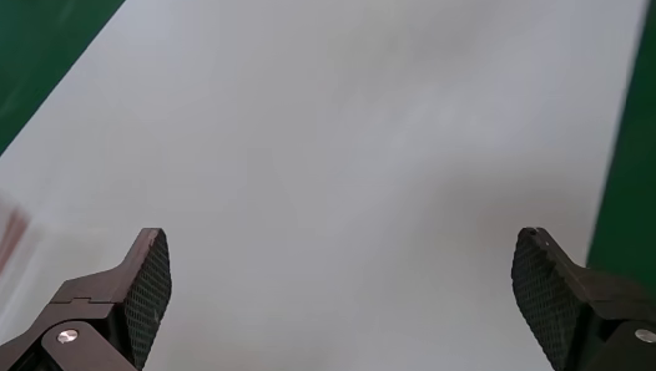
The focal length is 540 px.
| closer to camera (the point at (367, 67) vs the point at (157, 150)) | the point at (157, 150) |
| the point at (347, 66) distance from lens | 64.3 cm |
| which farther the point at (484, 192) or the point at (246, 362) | the point at (484, 192) |
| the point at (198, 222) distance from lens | 53.4 cm |
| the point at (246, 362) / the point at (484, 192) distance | 32.1 cm |
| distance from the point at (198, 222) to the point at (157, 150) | 9.2 cm |
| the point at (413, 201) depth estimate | 59.5 cm |
